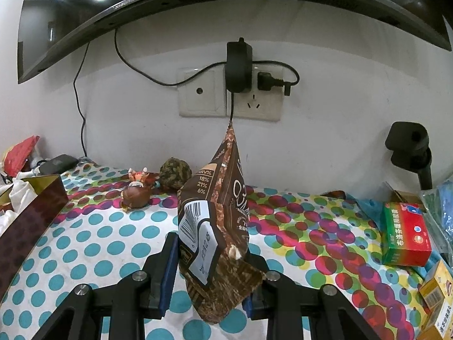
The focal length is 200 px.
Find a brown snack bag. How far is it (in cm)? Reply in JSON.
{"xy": [221, 201], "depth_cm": 9.7}
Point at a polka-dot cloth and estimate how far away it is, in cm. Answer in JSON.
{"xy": [94, 236], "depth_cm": 23.3}
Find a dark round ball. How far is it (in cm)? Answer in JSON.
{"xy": [175, 170], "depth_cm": 30.8}
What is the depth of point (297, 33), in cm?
19.3
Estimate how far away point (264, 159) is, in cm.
31.1
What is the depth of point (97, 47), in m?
0.298
